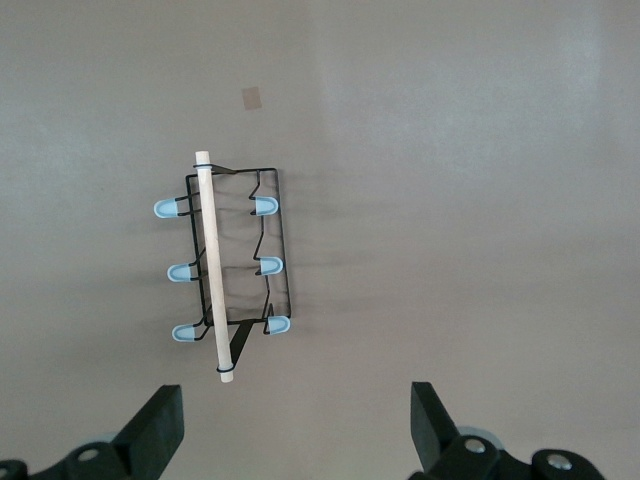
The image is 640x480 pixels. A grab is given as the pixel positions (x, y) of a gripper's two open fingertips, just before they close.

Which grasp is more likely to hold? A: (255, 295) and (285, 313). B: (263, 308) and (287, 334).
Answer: B

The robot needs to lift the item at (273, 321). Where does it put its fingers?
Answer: [[262, 311], [292, 330]]

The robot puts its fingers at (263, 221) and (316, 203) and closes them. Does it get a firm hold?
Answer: No

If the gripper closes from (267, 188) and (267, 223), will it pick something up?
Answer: Yes

